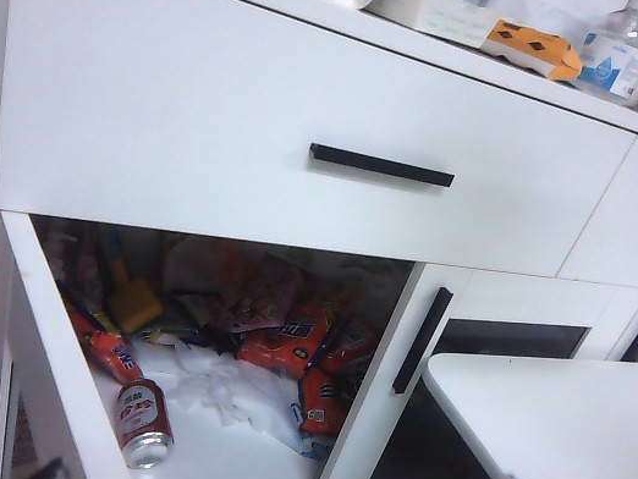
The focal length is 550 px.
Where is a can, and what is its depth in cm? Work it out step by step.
Position in the image: (146, 439)
Endpoints: (133, 381), (151, 466)
Size in pixels = √((151 − 133)² + (466 − 381)²) = 87 px
Physical size ≈ 12.1 cm
Depth = focal length × physical size / size in pixels = 550 × 12.1 / 87 = 76.5 cm
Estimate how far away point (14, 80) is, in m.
0.365
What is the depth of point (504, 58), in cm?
65.6
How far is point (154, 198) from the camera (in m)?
0.445
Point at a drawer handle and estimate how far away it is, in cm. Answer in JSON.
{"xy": [322, 152], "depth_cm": 46.2}
